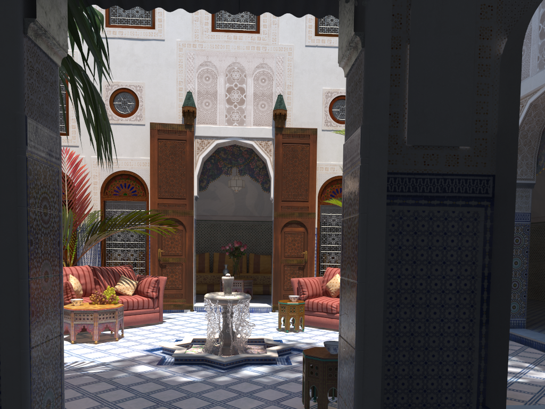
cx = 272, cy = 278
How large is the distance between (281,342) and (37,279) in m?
3.10

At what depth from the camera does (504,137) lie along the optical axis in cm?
179

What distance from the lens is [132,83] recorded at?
244 inches

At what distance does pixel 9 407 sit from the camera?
152 cm

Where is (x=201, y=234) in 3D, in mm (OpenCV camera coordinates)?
(-1319, -809, 8652)

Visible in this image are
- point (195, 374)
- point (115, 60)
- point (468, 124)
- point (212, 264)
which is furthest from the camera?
point (212, 264)

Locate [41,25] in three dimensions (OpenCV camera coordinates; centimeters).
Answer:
(-75, -81, 151)

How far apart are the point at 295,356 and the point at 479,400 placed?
210 cm

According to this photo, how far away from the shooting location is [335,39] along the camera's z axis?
20.7ft

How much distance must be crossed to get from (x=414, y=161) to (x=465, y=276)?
50 cm

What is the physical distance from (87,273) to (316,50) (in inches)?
165

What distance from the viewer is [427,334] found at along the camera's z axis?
1875 millimetres

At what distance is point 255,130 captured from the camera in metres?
6.31

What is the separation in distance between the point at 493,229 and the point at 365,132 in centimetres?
73

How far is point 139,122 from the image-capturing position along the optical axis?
245 inches

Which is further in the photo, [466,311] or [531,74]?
[531,74]

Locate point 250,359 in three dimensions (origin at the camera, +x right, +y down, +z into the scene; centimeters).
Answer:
(-17, 64, 368)

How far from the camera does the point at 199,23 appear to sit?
6193 mm

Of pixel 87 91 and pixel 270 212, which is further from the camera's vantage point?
pixel 270 212

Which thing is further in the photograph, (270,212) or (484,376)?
(270,212)

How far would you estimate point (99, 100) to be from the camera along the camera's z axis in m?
2.16

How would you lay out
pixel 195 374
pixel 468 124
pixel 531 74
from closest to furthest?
pixel 468 124
pixel 195 374
pixel 531 74

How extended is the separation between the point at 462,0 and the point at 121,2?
165 cm
